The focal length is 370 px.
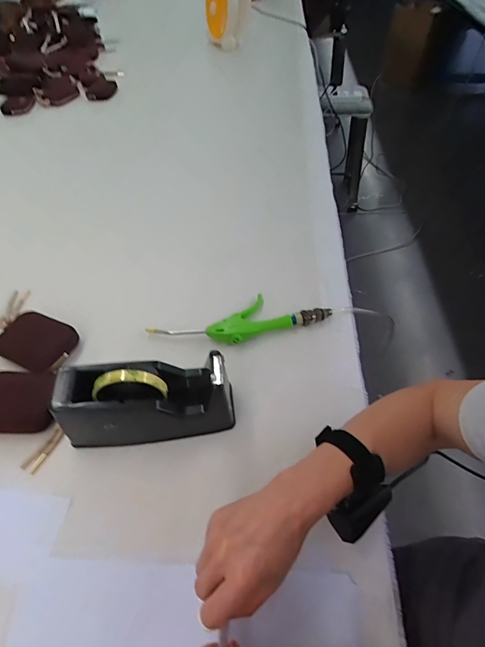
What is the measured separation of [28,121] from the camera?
110.5cm

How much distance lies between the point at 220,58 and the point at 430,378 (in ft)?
5.175

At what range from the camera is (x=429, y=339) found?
1.819 m

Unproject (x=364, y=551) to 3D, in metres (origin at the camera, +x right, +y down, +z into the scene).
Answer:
(0.127, 0.238, 0.389)

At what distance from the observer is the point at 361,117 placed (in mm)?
1722

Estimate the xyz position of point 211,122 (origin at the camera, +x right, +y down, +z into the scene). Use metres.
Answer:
(-0.123, -0.801, 1.481)

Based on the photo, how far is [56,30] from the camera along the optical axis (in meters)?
1.329

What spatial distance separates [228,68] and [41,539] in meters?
1.497

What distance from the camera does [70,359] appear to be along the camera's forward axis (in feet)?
1.750

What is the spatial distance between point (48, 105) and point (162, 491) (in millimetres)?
1167

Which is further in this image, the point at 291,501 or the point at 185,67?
the point at 185,67

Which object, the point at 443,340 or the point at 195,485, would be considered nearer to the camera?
the point at 195,485

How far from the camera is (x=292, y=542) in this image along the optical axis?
31.5 cm

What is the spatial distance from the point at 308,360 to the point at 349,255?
1.547 meters

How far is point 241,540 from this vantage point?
30.6 cm

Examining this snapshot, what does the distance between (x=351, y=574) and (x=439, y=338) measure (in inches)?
67.97

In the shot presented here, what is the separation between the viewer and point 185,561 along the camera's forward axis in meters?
0.385

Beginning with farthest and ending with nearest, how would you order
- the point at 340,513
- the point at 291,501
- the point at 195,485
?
1. the point at 195,485
2. the point at 340,513
3. the point at 291,501

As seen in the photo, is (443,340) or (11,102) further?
(443,340)

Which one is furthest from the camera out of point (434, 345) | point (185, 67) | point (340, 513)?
point (434, 345)

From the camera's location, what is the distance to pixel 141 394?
0.416m

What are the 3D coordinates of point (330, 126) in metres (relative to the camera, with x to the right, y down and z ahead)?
(0.388, -0.871, 1.646)

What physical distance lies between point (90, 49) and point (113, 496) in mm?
1574
